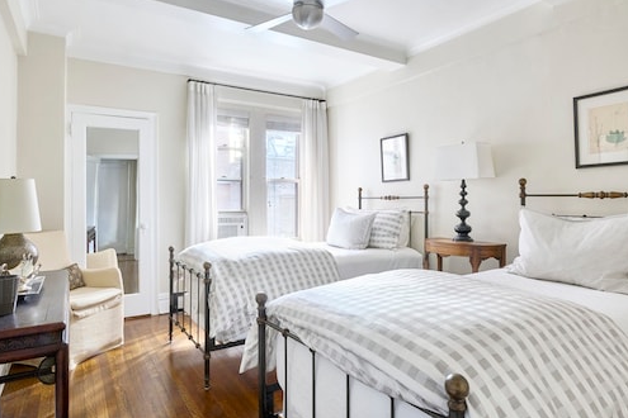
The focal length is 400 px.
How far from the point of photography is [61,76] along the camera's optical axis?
3.52 meters

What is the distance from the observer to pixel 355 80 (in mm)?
4939

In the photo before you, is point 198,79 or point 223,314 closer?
point 223,314

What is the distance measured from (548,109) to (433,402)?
270 cm

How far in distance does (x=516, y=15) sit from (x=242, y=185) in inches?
133

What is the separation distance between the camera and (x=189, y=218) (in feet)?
14.5

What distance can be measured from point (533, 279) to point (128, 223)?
3811 mm

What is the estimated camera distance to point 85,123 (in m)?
4.04

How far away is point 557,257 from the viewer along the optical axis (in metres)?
2.29

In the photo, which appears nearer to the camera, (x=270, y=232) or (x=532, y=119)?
(x=532, y=119)

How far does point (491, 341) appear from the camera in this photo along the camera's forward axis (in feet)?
4.10

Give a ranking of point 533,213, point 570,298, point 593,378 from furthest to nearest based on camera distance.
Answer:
point 533,213 → point 570,298 → point 593,378

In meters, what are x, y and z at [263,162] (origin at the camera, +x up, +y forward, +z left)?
(0.59, 5.10, 0.65)

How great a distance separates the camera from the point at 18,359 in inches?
56.6

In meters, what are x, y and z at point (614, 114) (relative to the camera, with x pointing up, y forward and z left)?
(0.63, 2.61, -1.99)

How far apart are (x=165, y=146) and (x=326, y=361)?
11.6 ft

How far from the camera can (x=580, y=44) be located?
9.12ft

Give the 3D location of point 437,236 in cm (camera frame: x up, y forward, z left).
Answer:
(-27, 391, -121)

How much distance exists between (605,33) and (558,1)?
43 cm

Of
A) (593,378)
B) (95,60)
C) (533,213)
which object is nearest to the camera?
(593,378)

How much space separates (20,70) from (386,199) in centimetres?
364

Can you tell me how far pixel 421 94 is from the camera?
159 inches
